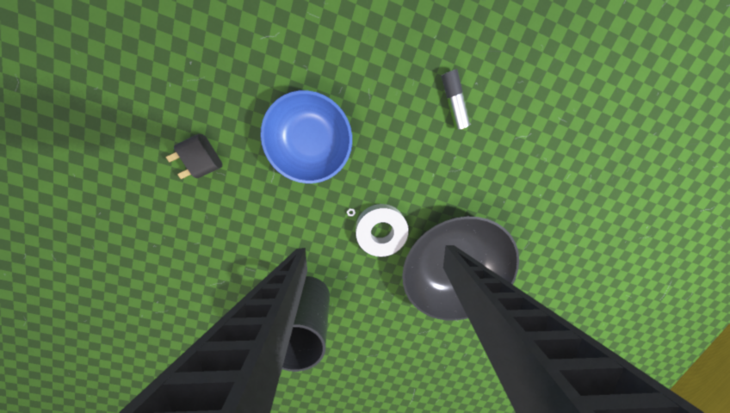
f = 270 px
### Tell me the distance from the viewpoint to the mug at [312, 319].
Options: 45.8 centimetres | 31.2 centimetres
31.2 centimetres

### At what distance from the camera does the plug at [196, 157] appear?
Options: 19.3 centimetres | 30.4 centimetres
30.4 centimetres

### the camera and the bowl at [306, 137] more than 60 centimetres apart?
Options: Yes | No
No

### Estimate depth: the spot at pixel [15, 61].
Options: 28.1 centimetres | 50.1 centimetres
28.1 centimetres

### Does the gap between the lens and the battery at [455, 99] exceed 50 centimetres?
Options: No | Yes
No

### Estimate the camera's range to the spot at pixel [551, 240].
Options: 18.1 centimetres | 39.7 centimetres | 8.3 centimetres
39.7 centimetres

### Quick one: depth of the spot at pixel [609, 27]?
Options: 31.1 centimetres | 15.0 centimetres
31.1 centimetres

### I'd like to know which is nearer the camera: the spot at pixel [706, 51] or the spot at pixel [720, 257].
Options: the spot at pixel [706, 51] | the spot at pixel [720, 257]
the spot at pixel [706, 51]

